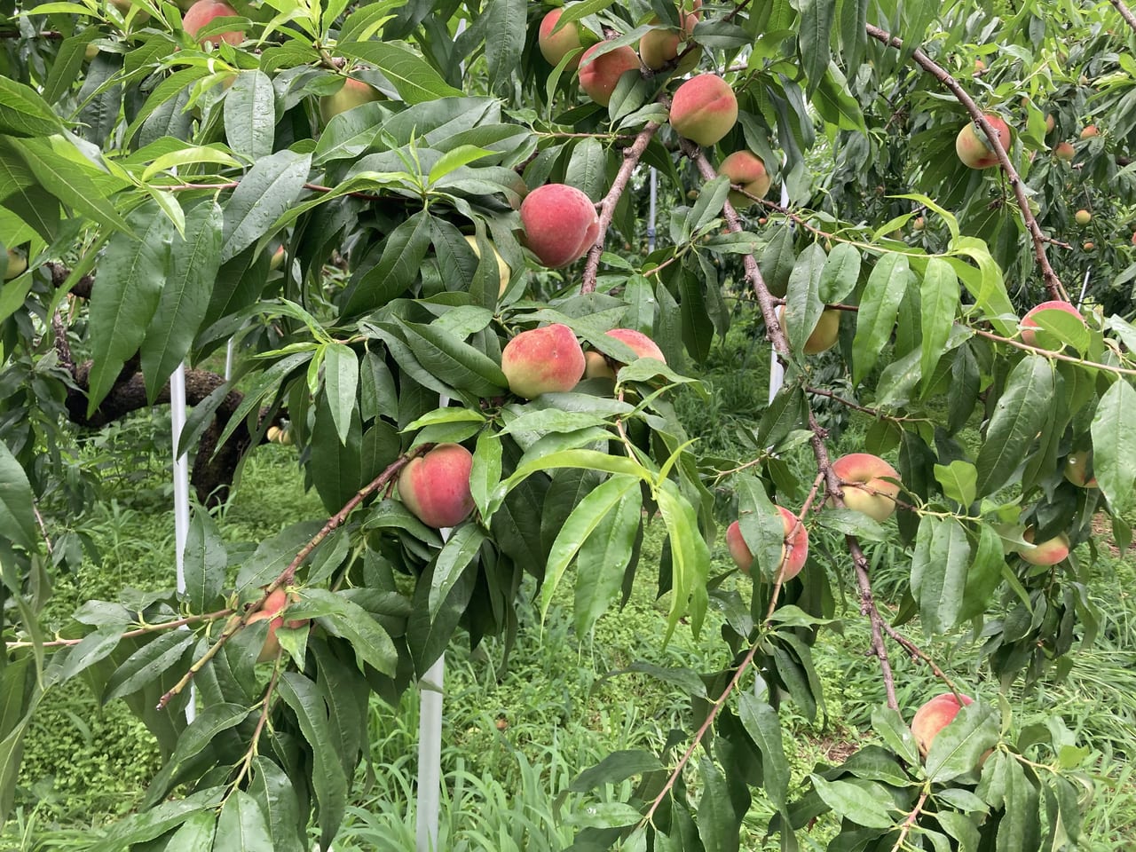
### Guess how far the thick branch at column 994, row 146 is from the lens. Report lengths in inches.
49.3

### Guess how far the peach at column 438, row 486 is from the lens. Report lengths in inches.
33.1

### Guess how far the green leaf at column 128, row 295 is from the lens. Report lengths in inches.
29.2

### Guess how far the spot at pixel column 593, row 596 is from the lens. Report lengths in inches.
27.5

### Guess how far the spot at pixel column 754, row 513 is from the lens. Report lengths in inches.
35.9

### Guess how far the spot at pixel column 229, row 3 is from the lens. Report lengths in inches.
44.0

### Find the distance between the spot at pixel column 221, row 668 and the camera. Report lengths in inches.
30.6

### The spot at pixel column 593, row 596 and the green leaf at column 128, row 295: distance? Report lengths in inches.
15.5

